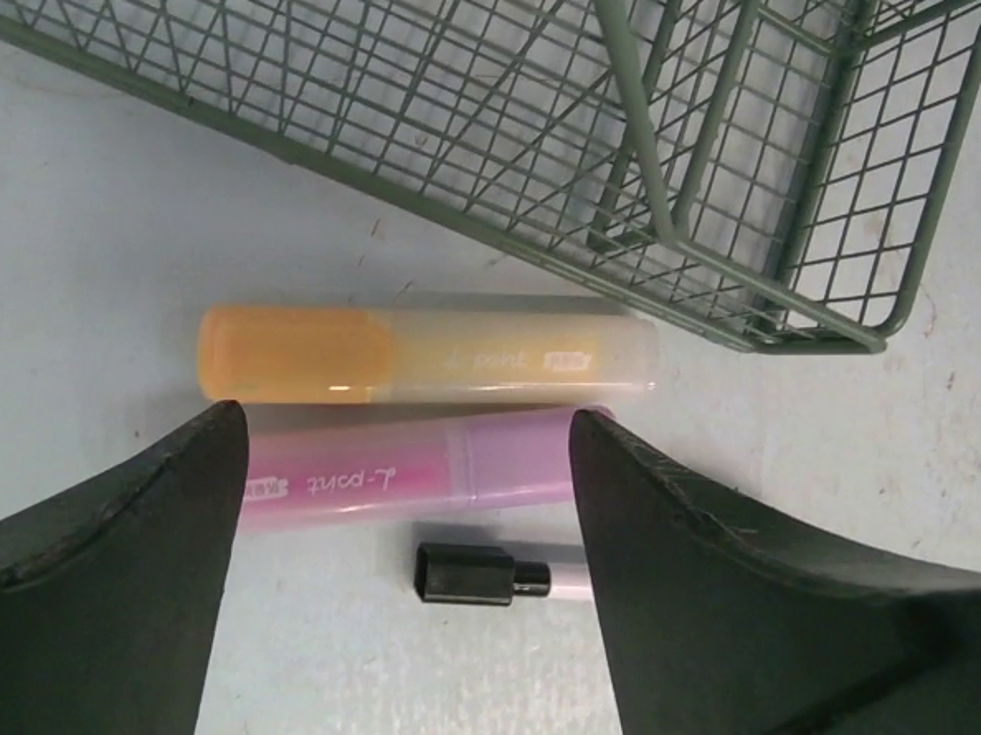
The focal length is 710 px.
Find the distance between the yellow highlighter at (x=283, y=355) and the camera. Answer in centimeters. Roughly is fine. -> 17 centimeters
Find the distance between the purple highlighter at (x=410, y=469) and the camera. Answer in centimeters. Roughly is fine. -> 17 centimeters
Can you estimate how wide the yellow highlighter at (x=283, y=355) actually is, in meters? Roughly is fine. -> 0.02 meters
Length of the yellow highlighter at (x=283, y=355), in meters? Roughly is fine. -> 0.12 meters
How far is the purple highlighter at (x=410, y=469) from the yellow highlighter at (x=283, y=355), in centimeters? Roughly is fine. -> 4 centimeters
